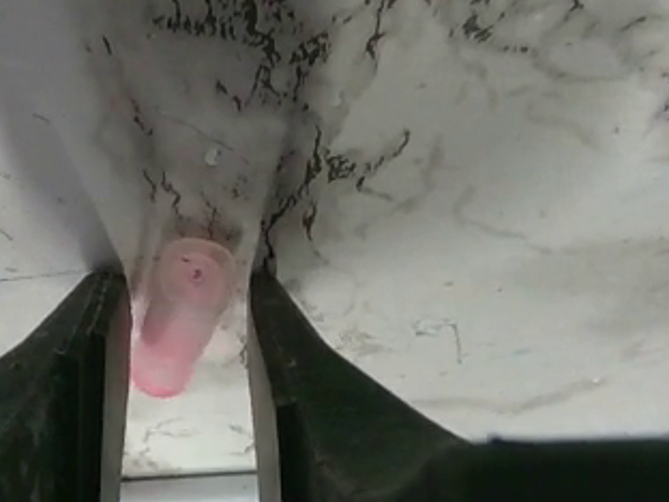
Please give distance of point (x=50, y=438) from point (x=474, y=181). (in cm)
Roughly 7.0 centimetres.
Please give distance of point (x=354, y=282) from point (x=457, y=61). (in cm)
Roughly 5.4 centimetres.
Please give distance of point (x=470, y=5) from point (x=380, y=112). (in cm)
Roughly 2.0 centimetres.
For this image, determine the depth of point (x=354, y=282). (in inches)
Maybe 5.8 inches.
